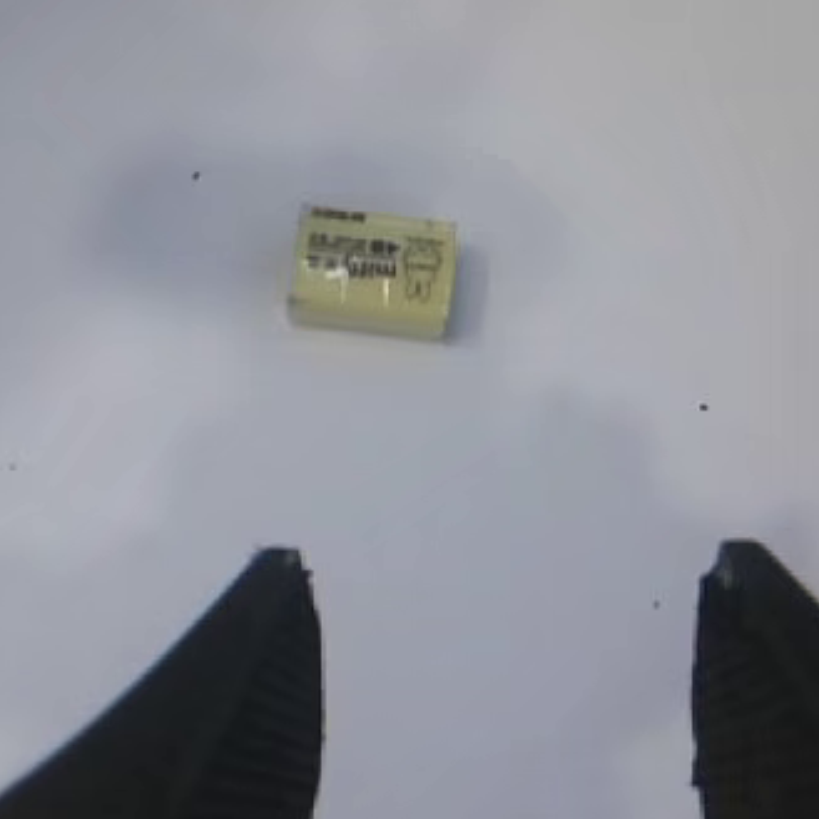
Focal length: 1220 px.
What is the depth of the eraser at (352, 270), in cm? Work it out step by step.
Physical size ≈ 3.1 cm
Edges: (296, 264), (454, 282)
Size in pixels = √((454 - 296)² + (282 - 264)²) = 159 px
Depth = focal length · physical size / size in pixels = 1220 · 3.1 / 159 = 23.8 cm
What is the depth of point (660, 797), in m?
0.22
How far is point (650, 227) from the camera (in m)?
0.27
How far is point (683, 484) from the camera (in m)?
0.25
